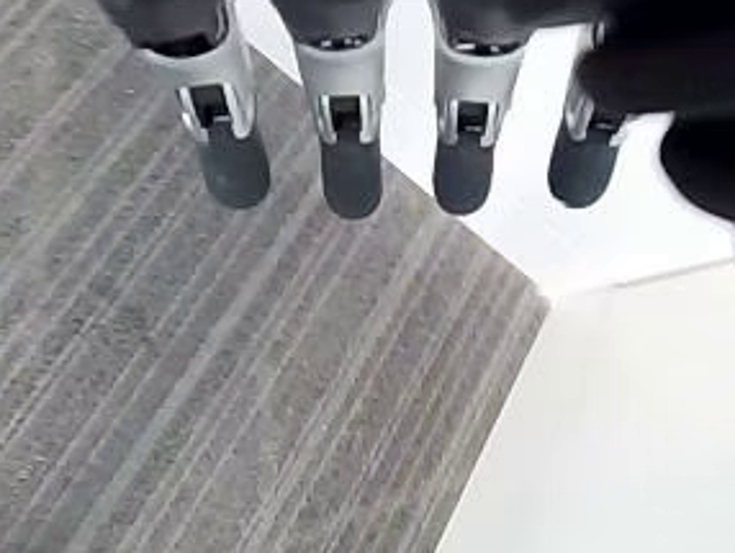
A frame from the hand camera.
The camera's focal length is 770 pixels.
closer to camera: the spot at x=268, y=384 or the spot at x=515, y=302?
The spot at x=268, y=384

closer to camera: the spot at x=299, y=222 or the spot at x=21, y=312?
The spot at x=21, y=312

In this picture, how far from the camera is the spot at x=145, y=531?
62.3 cm

Is the gap between the camera and the spot at x=607, y=353 smaller than 100 cm? (Y/N)
Y

what depth is the spot at x=525, y=551 at
62.1 cm

Straight-line distance, the spot at x=145, y=531 to the spot at x=525, y=551?
29.3 cm

